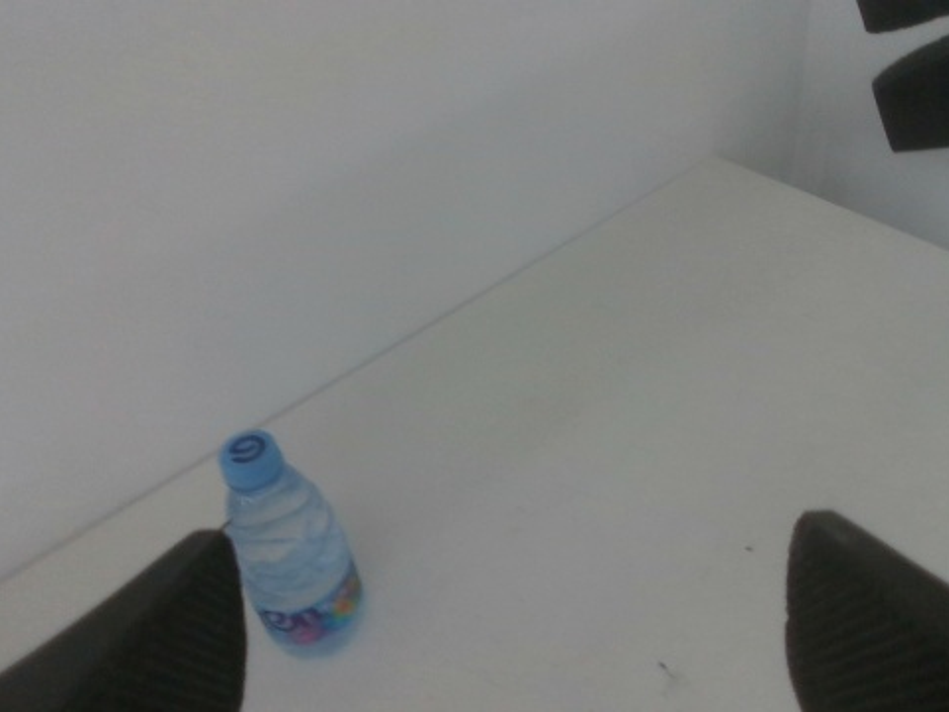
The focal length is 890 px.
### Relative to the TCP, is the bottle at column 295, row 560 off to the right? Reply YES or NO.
NO

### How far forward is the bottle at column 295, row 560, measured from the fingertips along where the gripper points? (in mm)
about 333 mm

